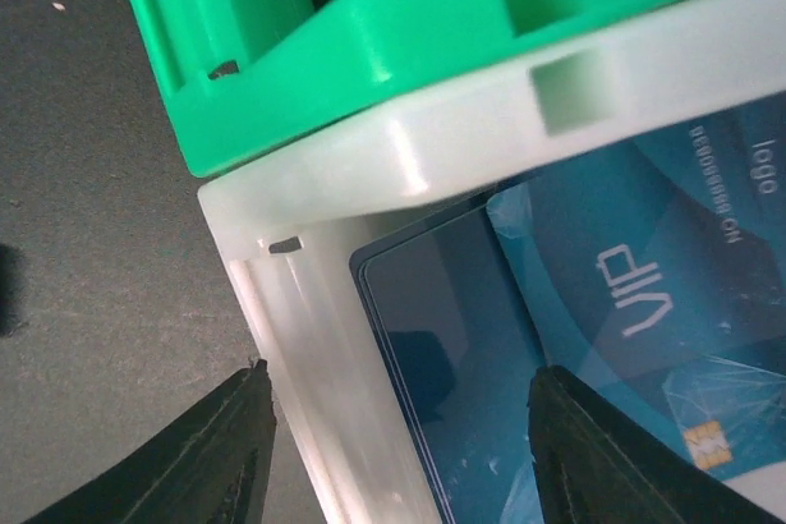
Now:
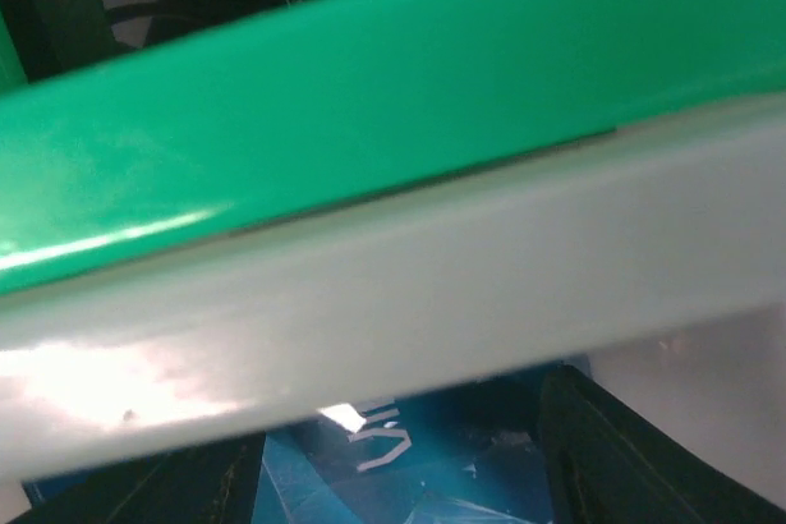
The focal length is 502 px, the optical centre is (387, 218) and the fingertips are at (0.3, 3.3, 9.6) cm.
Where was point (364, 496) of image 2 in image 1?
[629, 358]
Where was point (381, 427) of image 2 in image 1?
[645, 292]
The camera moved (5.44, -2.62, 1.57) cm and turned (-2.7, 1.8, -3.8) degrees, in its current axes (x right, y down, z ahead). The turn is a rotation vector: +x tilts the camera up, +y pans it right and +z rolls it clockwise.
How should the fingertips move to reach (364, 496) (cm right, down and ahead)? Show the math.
Match in image 1: (629, 358)
Lens distortion: small
Without the rotation = (629, 358) rotated by (2.7, -1.8, 3.8) degrees = (598, 346)
Disparity in x = 598 − 364 = 234 px
Pixels from centre = 598 − 387 = 211 px
Depth = (focal length × move right − pixels from centre × move ahead) ÷ disparity = (502 × 5.44 − 211 × 1.57) ÷ 234 = (2730.88 − 331.27) ÷ 234 = 2399.61 ÷ 234 = 10.3 cm
Right of the camera = (x − centre x) × depth ÷ focal length = (364 − 387) × 10.3 ÷ 502 = -0.5 cm
Down from the camera = (y − centre y) × depth ÷ focal length = (496 − 218) × 10.3 ÷ 502 = 5.7 cm
Offset = (right, down, depth) − fingertips = (-0.5, 5.7, 10.3) − (0.3, 3.3, 9.6) = (-0.8, 2.4, 0.7) cm
Between the fingers? no
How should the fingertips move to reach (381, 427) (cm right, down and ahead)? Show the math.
Match in image 1: (645, 292)
Lens distortion: small
Without the rotation = (645, 292) rotated by (2.7, -1.8, 3.8) degrees = (619, 283)
Disparity in x = 619 − 381 = 238 px
Pixels from centre = 619 − 387 = 232 px
Depth = (focal length × move right − pixels from centre × move ahead) ÷ disparity = (502 × 5.44 − 232 × 1.57) ÷ 238 = (2730.88 − 364.24) ÷ 238 = 2366.64 ÷ 238 = 9.9 cm
Right of the camera = (x − centre x) × depth ÷ focal length = (381 − 387) × 9.9 ÷ 502 = -0.1 cm
Down from the camera = (y − centre y) × depth ÷ focal length = (427 − 218) × 9.9 ÷ 502 = 4.1 cm
Offset = (right, down, depth) − fingertips = (-0.1, 4.1, 9.9) − (0.3, 3.3, 9.6) = (-0.4, 0.8, 0.3) cm
Between the fingers? yes
